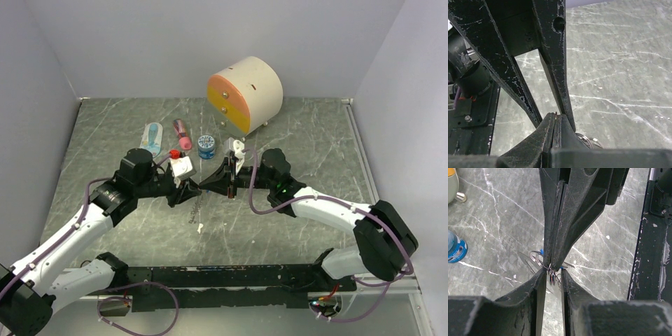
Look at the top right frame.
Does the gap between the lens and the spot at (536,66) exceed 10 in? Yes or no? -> yes
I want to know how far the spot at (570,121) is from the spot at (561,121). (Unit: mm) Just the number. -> 45
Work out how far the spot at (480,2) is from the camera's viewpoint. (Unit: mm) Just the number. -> 112
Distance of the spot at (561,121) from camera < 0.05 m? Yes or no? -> no
